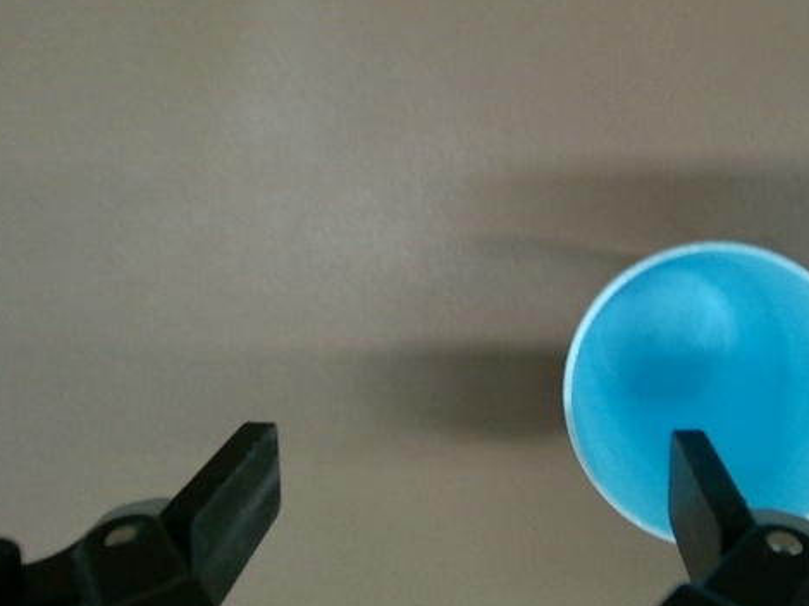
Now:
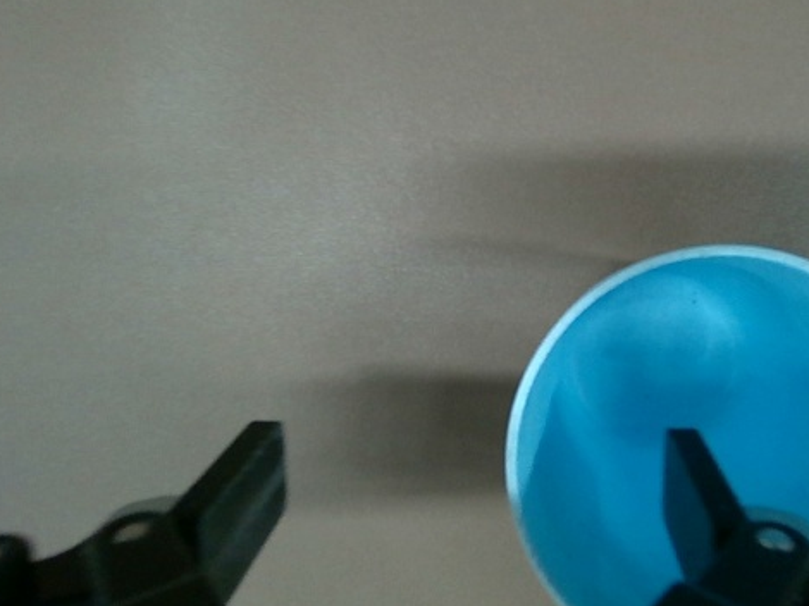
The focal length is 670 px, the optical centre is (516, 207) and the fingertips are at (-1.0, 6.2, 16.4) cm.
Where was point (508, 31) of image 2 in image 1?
[551, 71]
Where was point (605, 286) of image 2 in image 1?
[626, 277]
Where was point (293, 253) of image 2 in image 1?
[375, 247]
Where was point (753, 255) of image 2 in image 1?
[743, 252]
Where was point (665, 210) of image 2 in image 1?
[674, 215]
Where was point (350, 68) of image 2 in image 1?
[423, 98]
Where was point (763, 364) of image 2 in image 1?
[749, 338]
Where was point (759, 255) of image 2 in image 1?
[749, 252]
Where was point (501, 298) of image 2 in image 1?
[542, 285]
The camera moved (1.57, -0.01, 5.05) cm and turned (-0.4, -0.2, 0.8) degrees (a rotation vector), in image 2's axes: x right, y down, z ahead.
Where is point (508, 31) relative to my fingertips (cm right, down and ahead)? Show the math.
Same point in image 1: (551, 71)
Lens distortion: small
With the camera's turn undone = (551, 71) rotated by (0.4, 0.2, -0.8) degrees = (551, 66)
Shift in x = 551 - 508 = 43 px
Pixels from centre = 551 - 516 = 35 px
Depth = (focal length × move right - pixels from centre × move ahead) / shift = (670 × 1.57 - 35 × 5.05) / 43 = (1051.9 - 176.75) / 43 = 875.15 / 43 = 20.4 cm
Right of the camera = (x - centre x) × depth / focal length = (508 - 516) × 20.4 / 670 = -0.2 cm
Down from the camera = (y - centre y) × depth / focal length = (31 - 207) × 20.4 / 670 = -5.4 cm
From the fingertips = (right, down, depth) - fingertips = (-0.2, -5.4, 20.4) - (-1.0, 6.2, 16.4) = (0.8, -11.6, 4.0) cm
Between the fingers? no
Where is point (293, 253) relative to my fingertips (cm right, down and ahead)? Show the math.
Same point in image 1: (375, 247)
Lens distortion: small
With the camera's turn undone = (375, 247) rotated by (0.4, 0.2, -0.8) degrees = (378, 244)
Shift in x = 378 - 293 = 85 px
Pixels from centre = 378 - 516 = -138 px
Depth = (focal length × move right - pixels from centre × move ahead) / shift = (670 × 1.57 - (-138) × 5.05) / 85 = (1051.9 - (-696.9)) / 85 = 1748.8 / 85 = 20.6 cm
Right of the camera = (x - centre x) × depth / focal length = (293 - 516) × 20.6 / 670 = -6.9 cm
Down from the camera = (y - centre y) × depth / focal length = (253 - 207) × 20.6 / 670 = 1.4 cm
From the fingertips = (right, down, depth) - fingertips = (-6.9, 1.4, 20.6) - (-1.0, 6.2, 16.4) = (-5.9, -4.8, 4.2) cm
Between the fingers? no
